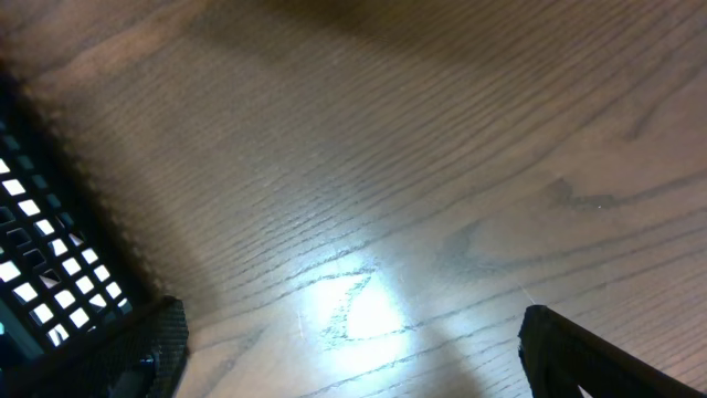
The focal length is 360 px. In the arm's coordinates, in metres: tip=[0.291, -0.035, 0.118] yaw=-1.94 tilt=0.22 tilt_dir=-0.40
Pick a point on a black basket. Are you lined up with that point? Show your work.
Black basket: at (74, 292)
Where the gripper would land: (350, 209)
Offset right in the picture ≈ -0.142 m
Offset up in the picture ≈ -0.034 m
Picture right, in the arm's axes = (cos(yaw), sin(yaw)) = (cos(-1.94), sin(-1.94)) = (-0.361, -0.933)
Picture up, in the arm's axes = (-sin(yaw), cos(yaw)) = (0.933, -0.361)
Move = offset right · picture right + offset up · picture up = -0.142 · (-0.361, -0.933) + (-0.034) · (0.933, -0.361) = (0.020, 0.145) m
Goal = tip + move = (0.291, -0.035) + (0.020, 0.145) = (0.311, 0.110) m
Distance to move = √(0.020² + 0.145²) = 0.146 m
Lined up (within 0.02 m)? 0.146 ≥ 0.02, so no
